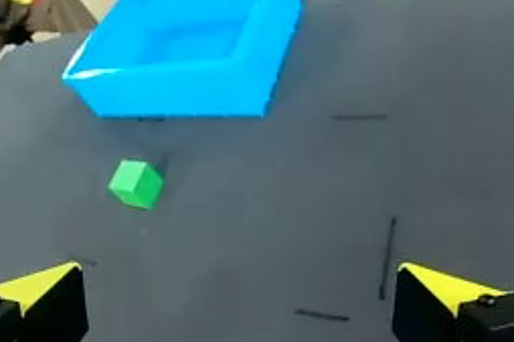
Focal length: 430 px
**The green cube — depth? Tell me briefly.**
That's 13.9 in.

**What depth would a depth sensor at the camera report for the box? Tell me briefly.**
20.4 in from the camera.

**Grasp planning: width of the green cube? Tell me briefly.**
Around 1.8 in across.

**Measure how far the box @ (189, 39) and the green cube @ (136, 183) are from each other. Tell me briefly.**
Close to 8.9 in.

